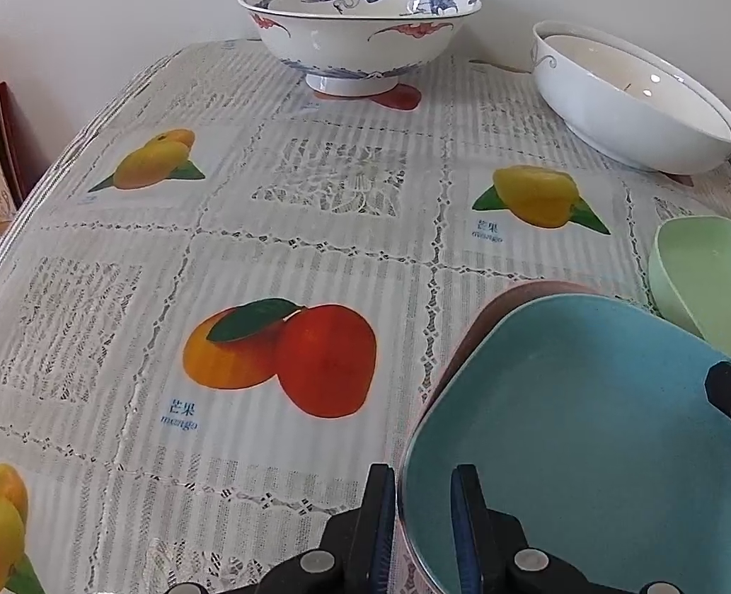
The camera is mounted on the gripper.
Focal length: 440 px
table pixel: (x=286, y=216)
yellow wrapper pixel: can't see any yellow wrapper
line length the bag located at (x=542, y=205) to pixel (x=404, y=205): not in view
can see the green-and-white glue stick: false
